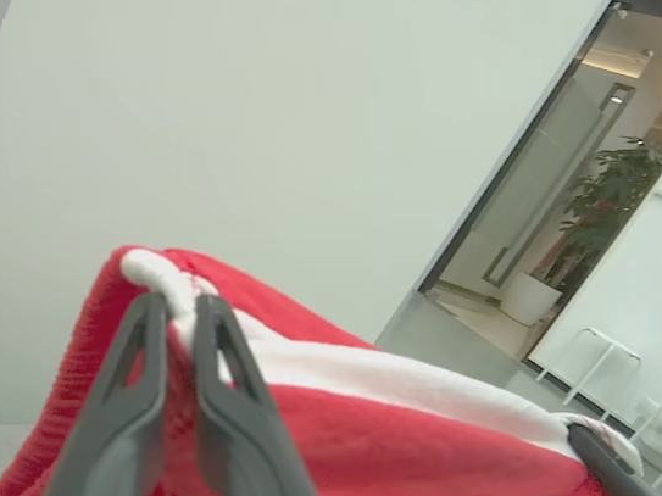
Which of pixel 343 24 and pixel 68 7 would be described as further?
pixel 343 24

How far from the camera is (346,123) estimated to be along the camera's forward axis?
3.021ft

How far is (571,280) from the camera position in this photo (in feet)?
13.894

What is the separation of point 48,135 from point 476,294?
4.263m

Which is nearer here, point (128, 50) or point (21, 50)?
point (21, 50)

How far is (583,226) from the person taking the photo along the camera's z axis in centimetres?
429.4

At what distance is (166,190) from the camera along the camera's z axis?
75.5cm

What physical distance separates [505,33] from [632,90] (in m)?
3.689

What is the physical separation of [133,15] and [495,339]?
4.070 meters

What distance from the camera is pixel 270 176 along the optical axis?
868mm

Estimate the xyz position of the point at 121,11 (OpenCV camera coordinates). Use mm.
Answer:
(-217, -254, 609)

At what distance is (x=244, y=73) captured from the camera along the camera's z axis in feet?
2.478

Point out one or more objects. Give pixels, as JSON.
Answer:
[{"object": "white-edged cloth", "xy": [415, 485]}]

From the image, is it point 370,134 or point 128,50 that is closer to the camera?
point 128,50

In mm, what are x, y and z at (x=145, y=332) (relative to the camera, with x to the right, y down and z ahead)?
(-28, 13, 90)

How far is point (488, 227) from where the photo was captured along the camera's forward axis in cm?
470.4

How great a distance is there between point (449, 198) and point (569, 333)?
3044 millimetres

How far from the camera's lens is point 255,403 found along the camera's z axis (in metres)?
0.081
